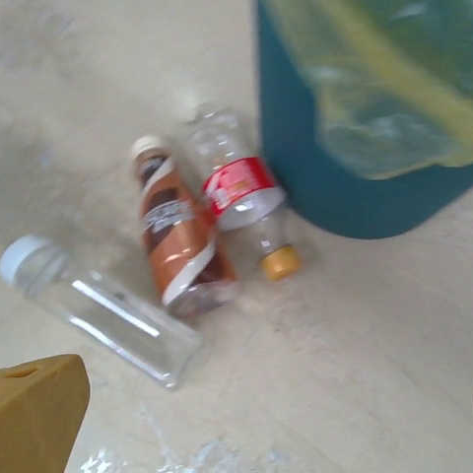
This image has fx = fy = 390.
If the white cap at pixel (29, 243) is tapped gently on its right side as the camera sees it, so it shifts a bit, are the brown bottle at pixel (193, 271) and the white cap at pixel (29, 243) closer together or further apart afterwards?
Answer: further apart
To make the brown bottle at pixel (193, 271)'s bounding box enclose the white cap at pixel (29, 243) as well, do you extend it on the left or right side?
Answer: left
